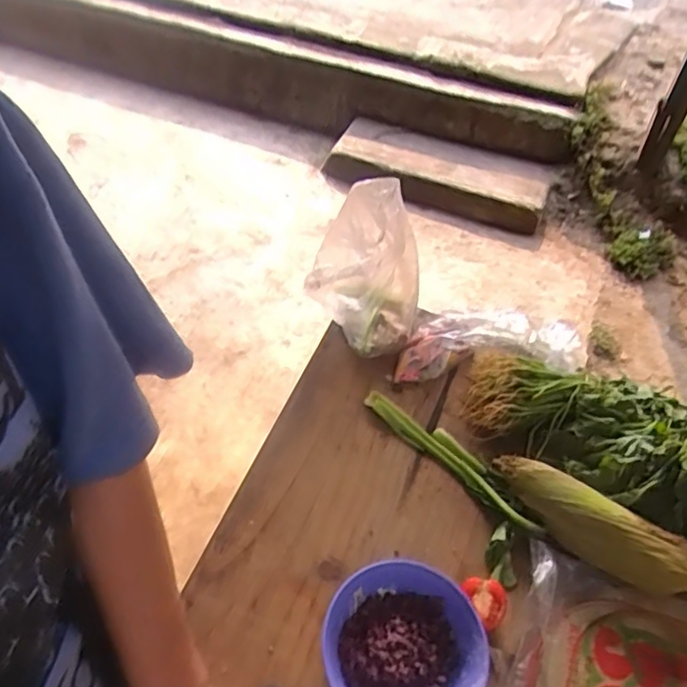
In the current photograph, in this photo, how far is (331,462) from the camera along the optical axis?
0.715 metres

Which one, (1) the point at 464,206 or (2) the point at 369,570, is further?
(1) the point at 464,206

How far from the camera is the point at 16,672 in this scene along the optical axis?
25.8 cm

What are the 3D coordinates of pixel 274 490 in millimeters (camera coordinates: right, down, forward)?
(-77, 163, 680)

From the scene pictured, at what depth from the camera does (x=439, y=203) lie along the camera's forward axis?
2.722 meters

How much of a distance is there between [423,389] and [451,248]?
1.821 m

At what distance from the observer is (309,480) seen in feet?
2.280

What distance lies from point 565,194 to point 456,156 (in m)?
0.473

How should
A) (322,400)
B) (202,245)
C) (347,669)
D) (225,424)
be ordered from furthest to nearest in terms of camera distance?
(202,245)
(225,424)
(322,400)
(347,669)

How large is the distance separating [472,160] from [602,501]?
2163mm

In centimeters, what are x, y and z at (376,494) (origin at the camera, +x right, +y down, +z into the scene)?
(3.8, 17.3, 70.4)

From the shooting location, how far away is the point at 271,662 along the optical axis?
1.869 ft

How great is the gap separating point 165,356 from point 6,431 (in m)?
0.151

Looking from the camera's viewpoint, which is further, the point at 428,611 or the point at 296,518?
the point at 296,518

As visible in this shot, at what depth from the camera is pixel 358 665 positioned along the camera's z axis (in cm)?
55.8

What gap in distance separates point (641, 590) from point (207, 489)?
120.3cm

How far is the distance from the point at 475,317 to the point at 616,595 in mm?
351

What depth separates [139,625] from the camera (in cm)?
43.8

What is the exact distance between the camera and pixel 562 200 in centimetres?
252.6

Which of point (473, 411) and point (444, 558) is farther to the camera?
point (473, 411)

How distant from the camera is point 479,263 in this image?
2.480m

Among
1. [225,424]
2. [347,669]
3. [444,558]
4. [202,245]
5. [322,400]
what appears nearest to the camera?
[347,669]

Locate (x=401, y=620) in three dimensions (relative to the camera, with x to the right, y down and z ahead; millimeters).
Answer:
(55, 263, 582)
